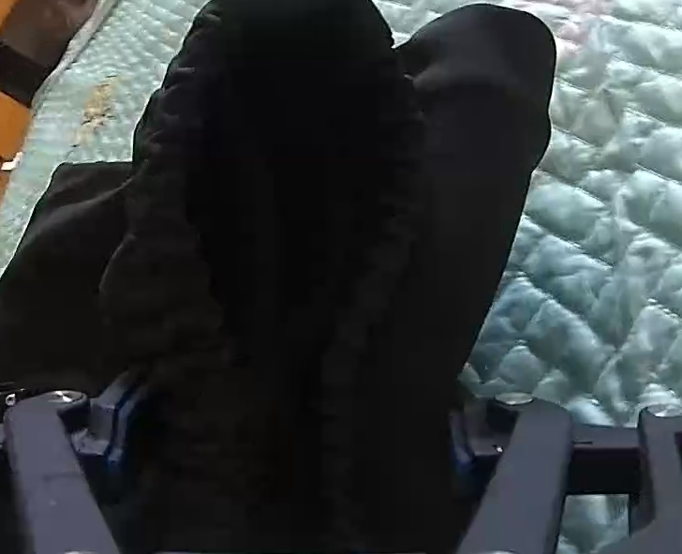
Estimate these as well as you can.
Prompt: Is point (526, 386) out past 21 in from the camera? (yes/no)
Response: No

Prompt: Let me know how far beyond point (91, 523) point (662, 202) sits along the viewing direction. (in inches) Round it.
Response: My estimate is 5 in.

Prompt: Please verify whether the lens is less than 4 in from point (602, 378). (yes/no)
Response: No

